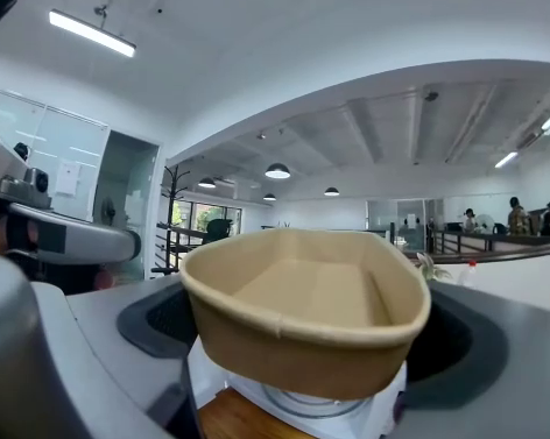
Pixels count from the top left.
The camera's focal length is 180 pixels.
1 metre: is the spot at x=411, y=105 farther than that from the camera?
Yes.
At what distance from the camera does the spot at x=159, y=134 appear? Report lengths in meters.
2.70 metres.
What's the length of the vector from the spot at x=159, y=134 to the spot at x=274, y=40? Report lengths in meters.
2.48 metres.
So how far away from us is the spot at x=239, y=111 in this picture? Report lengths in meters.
1.68 metres.
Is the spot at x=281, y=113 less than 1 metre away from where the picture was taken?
No.
